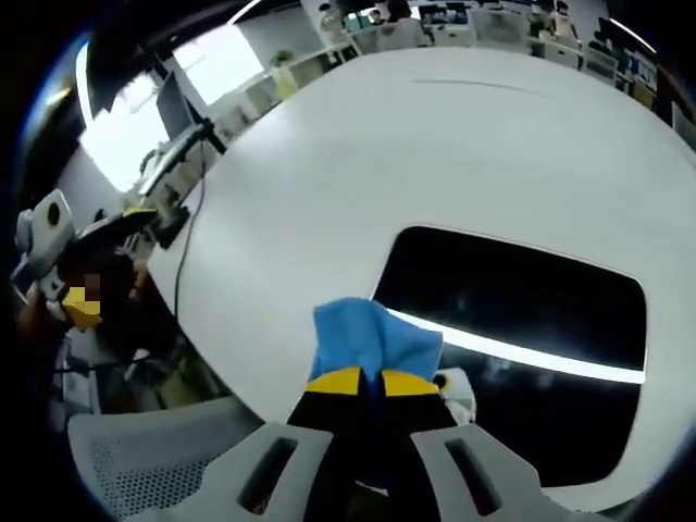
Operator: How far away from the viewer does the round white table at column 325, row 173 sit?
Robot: 25.6 centimetres
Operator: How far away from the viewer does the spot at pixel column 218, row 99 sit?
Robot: 283.1 centimetres
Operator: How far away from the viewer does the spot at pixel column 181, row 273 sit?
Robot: 27.6 centimetres
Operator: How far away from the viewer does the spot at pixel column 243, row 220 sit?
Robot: 27.0 centimetres
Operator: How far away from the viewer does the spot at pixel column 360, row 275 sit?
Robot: 17.1 centimetres
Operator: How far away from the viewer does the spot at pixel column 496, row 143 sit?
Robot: 19.8 centimetres
